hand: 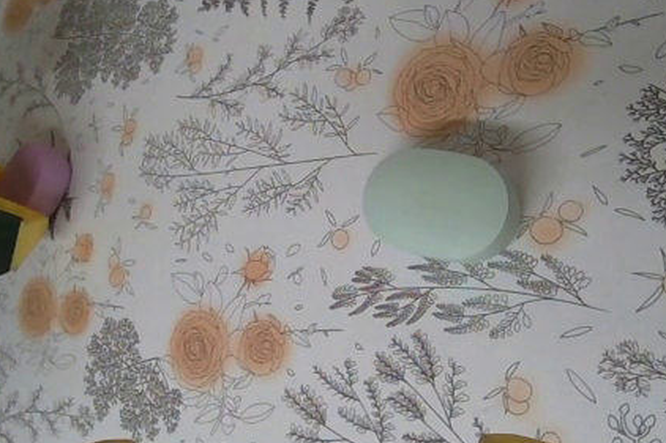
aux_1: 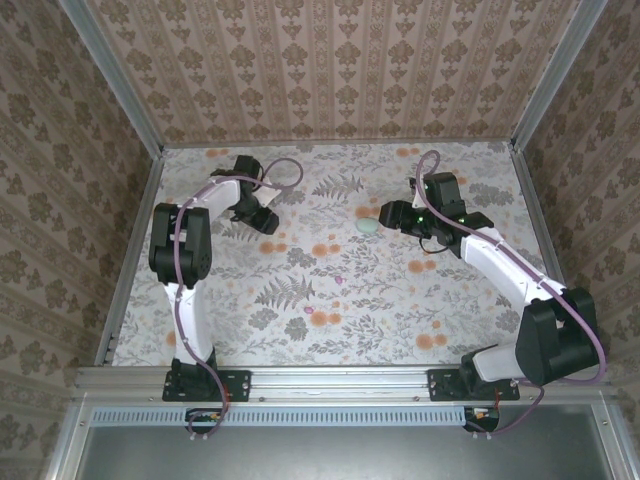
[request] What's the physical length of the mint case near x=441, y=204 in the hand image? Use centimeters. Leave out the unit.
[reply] 6.0
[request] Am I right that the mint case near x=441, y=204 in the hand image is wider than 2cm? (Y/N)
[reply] Y.
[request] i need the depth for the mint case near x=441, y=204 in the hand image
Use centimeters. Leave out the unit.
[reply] 22.9
